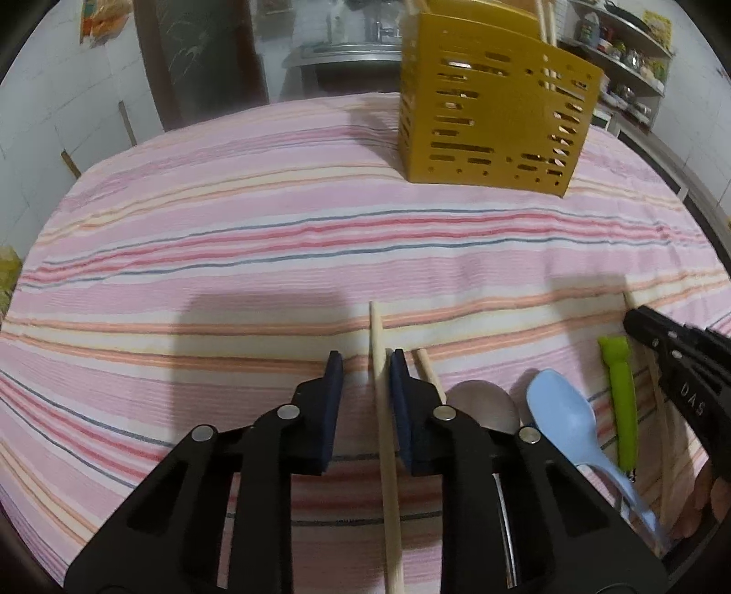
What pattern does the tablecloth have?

It has stripes in pink, orange, blue and white.

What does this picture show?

A black two-fingered gripper reaches over a table where chopsticks, spoons and other utensils lie near a slotted basket.

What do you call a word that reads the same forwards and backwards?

A palindrome

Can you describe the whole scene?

A table with a cloth on it stands in a room with pale tiled walls and shelves in the background. Chopsticks, spoons and a green-handled utensil lie near the front, and a mustard-yellow slotted container stands at the back. Black gripper fingers reach in from the bottom, and another black device and part of a hand are at the right.

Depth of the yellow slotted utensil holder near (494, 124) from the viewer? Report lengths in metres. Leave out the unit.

0.159

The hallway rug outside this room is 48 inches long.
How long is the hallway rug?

The hallway rug is 48 inches long.

